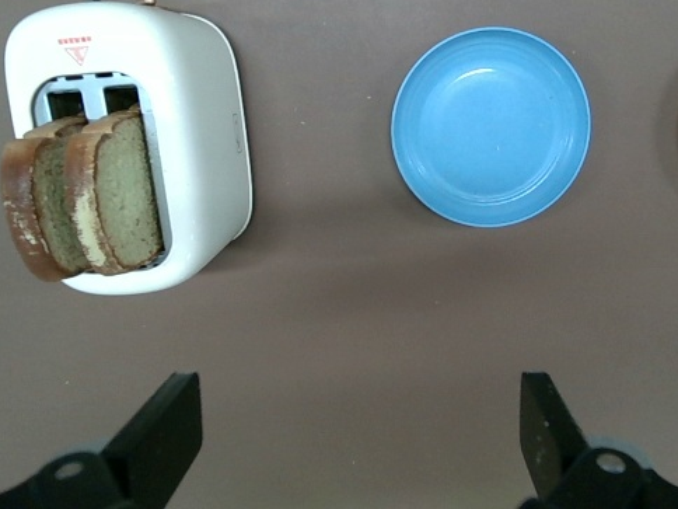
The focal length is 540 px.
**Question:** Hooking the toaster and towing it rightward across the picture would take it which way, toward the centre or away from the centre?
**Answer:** Toward the centre

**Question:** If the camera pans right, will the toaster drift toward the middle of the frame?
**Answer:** No

